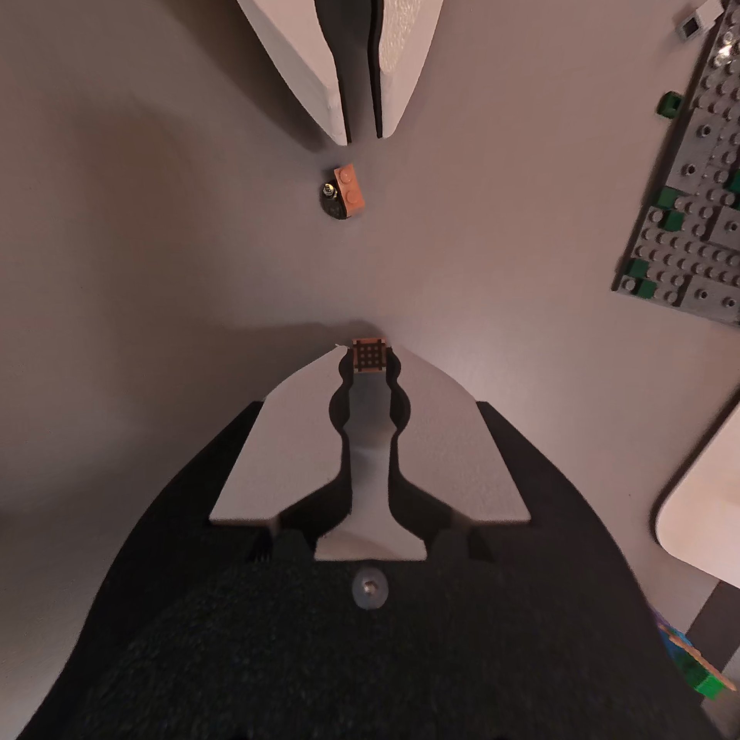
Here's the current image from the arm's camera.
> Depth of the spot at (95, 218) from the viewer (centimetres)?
About 13.2 cm.
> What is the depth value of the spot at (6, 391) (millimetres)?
About 143 mm.
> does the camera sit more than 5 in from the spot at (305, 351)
Yes.
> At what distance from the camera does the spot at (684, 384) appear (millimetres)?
About 171 mm.
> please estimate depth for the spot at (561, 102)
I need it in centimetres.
About 13.7 cm.
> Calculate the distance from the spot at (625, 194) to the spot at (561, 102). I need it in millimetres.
About 52 mm.
